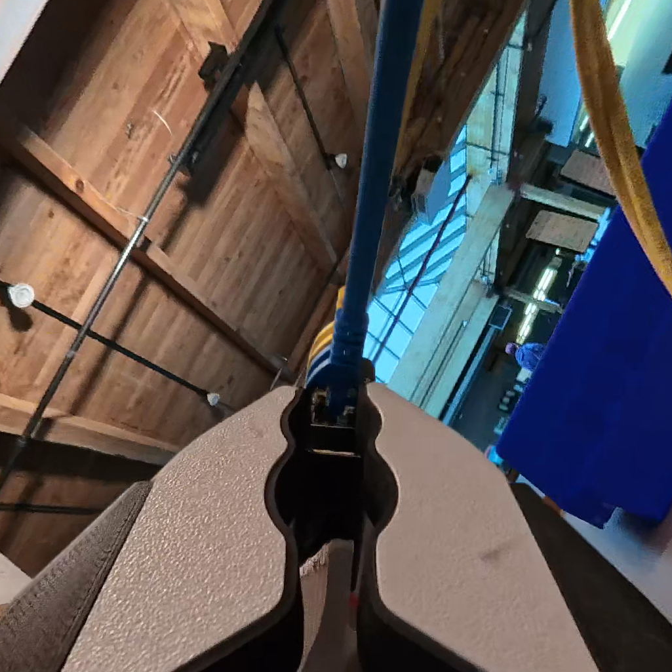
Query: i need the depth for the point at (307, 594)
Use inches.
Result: 5.4
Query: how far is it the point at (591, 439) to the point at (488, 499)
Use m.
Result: 0.259
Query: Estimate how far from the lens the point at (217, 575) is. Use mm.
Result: 71
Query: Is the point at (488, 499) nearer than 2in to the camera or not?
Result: no
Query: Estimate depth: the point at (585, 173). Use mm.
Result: 3077
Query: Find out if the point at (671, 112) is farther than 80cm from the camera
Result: no
